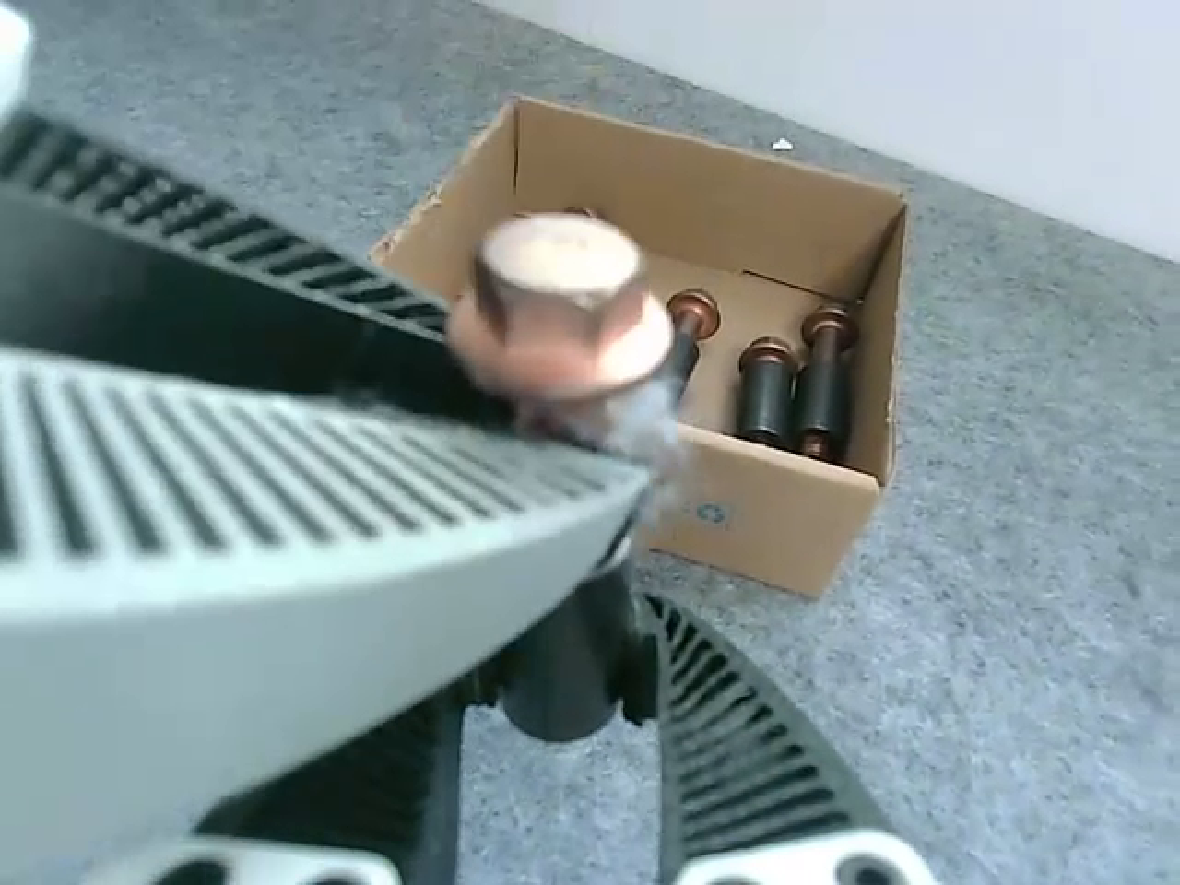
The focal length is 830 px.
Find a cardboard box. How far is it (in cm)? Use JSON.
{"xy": [777, 235], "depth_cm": 32.5}
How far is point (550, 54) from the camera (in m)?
0.48
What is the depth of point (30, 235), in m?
0.07
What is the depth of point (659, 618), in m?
0.12
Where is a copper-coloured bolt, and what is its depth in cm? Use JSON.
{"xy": [563, 321], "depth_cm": 7.1}
